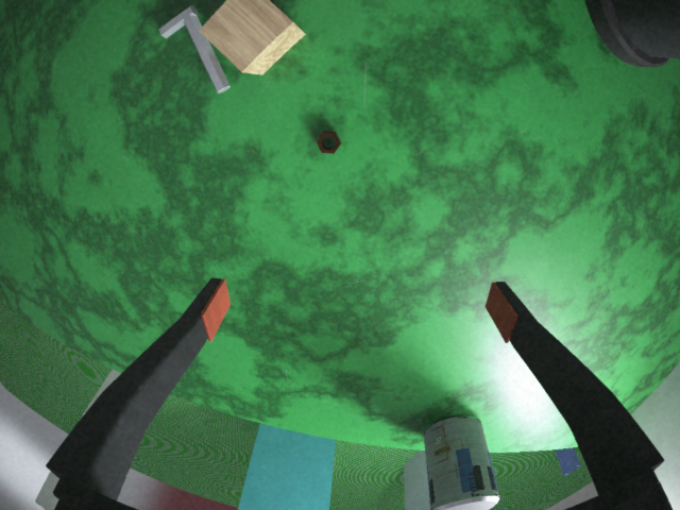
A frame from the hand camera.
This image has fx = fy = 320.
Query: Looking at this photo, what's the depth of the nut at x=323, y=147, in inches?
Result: It's 7 in away.
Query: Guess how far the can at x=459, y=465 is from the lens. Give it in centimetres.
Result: It's 26 cm away.
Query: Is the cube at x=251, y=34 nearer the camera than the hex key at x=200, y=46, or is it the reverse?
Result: The nearer one is the cube.
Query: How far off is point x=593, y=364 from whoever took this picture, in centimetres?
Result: Depth: 28 cm.
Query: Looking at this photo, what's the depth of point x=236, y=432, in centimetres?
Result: It's roughly 187 cm from the lens.
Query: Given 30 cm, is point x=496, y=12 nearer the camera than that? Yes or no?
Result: yes
